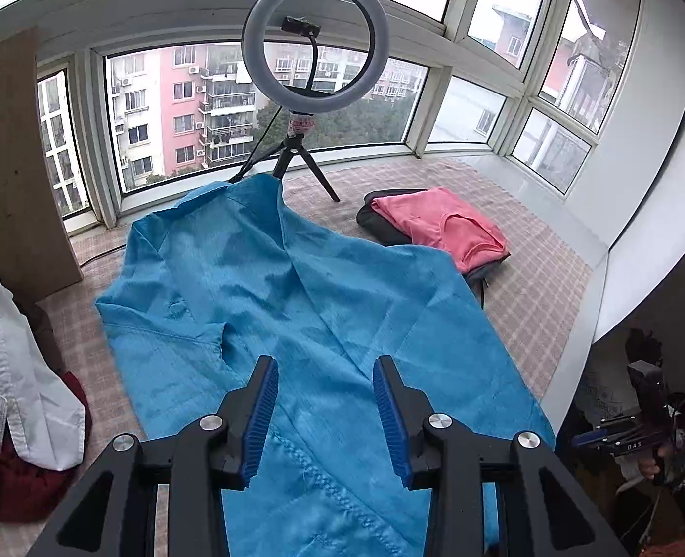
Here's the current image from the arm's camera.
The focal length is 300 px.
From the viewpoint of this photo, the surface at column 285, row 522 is 212 mm away.
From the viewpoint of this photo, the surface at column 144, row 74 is 348 mm away.
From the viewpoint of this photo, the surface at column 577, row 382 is 430 mm away.
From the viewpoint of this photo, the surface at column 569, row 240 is 843 mm away.
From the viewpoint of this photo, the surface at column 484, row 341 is 401 mm away.
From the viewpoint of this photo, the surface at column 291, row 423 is 296 mm away.
